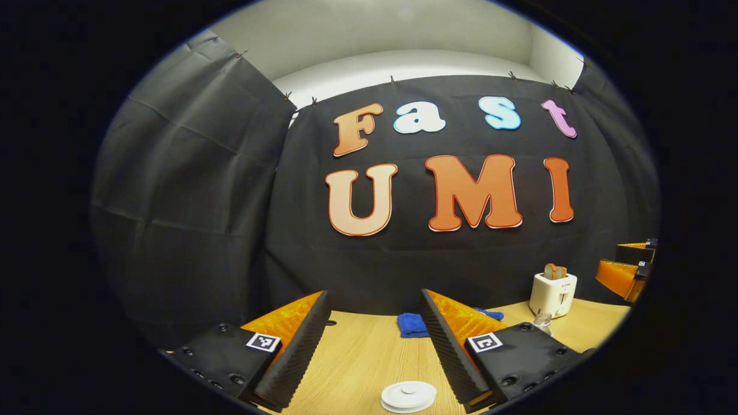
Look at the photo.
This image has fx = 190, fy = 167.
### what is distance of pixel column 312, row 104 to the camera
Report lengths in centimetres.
114.3 centimetres

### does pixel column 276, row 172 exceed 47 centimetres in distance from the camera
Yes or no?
Yes

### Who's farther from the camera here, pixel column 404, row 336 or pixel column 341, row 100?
Pixel column 341, row 100

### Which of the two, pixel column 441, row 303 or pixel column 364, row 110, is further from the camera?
Pixel column 364, row 110

